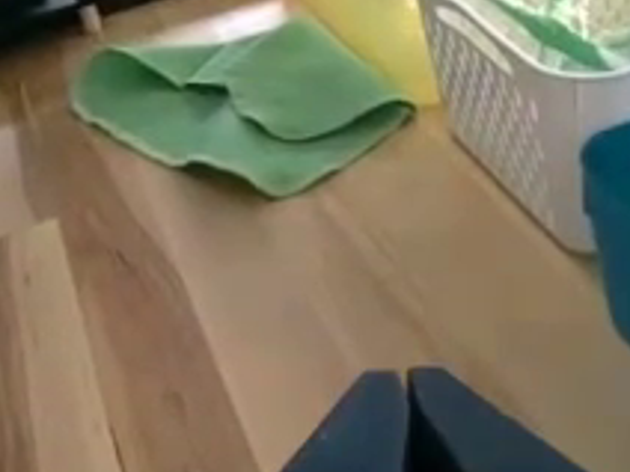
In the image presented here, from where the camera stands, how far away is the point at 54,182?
0.49m

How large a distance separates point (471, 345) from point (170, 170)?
196mm

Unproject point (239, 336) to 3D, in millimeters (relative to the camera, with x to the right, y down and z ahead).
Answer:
(-29, 39, 372)

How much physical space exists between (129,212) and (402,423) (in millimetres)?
377

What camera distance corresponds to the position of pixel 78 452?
33.9cm

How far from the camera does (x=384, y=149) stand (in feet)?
1.50

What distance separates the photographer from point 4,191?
0.49m

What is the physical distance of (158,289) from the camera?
1.327 ft

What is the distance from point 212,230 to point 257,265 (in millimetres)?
36

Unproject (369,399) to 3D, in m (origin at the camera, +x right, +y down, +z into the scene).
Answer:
(0.005, 0.016, 0.095)

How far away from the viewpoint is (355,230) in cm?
41.2

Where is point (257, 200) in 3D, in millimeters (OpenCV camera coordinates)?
(-27, -16, 443)

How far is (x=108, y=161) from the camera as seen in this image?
49.3cm

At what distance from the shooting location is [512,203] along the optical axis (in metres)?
0.41

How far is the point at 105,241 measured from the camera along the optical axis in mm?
438

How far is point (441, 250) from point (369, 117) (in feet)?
0.36

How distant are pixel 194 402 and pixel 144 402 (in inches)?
0.78

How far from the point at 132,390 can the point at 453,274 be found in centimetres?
13.1
